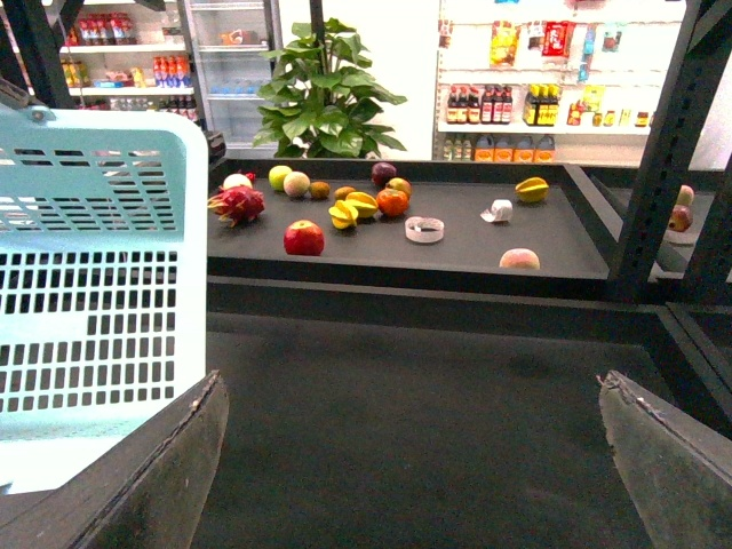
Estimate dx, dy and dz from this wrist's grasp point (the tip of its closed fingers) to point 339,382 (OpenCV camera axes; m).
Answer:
(-0.051, 0.139, 0.614)

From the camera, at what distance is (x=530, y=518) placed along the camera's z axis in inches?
20.57

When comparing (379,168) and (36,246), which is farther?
(379,168)

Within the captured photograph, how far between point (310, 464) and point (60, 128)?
461 millimetres

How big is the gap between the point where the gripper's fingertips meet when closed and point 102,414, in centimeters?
49.9

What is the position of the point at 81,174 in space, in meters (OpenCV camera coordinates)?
(-0.263, -0.097, 0.417)

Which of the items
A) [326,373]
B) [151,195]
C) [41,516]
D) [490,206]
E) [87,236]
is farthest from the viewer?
[490,206]

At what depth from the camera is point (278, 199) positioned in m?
1.412

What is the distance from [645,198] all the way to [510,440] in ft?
1.375

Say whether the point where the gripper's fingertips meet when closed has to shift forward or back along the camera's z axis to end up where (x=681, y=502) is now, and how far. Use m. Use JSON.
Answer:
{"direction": "back", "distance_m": 0.024}

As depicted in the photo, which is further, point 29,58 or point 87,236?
point 29,58

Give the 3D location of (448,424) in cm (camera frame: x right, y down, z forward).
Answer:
(11.6, 20.5, 64.0)

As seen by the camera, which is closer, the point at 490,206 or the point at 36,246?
the point at 36,246

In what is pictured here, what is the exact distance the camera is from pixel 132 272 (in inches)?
20.82

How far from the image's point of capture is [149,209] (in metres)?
0.478

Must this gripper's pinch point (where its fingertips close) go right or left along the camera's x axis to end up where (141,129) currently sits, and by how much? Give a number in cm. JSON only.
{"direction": "left", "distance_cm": 19.7}

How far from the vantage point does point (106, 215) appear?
1.590 feet

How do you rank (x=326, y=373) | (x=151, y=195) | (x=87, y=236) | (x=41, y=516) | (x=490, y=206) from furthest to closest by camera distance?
(x=490, y=206), (x=326, y=373), (x=87, y=236), (x=151, y=195), (x=41, y=516)

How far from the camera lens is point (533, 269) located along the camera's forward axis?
2.917 ft

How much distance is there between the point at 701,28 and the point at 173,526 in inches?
28.80

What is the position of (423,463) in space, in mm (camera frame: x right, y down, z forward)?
(74, 239, 588)

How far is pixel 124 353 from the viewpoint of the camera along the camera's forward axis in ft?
1.661

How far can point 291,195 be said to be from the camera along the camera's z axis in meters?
1.431

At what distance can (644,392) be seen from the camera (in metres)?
0.089

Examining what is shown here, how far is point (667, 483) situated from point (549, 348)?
74.0cm

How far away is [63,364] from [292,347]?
0.362 m

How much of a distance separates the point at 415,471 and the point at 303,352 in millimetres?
288
